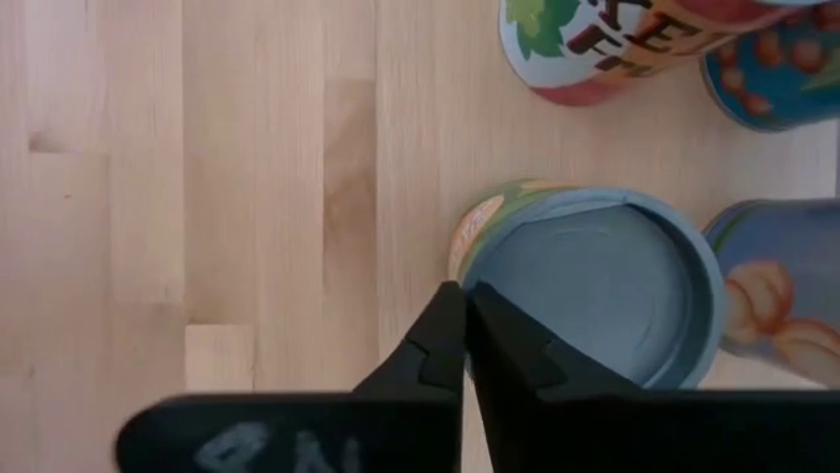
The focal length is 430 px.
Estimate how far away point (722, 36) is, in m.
0.102
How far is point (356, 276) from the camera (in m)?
0.303
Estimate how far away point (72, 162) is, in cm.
27.7
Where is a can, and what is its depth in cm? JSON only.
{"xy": [775, 237], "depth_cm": 14.5}
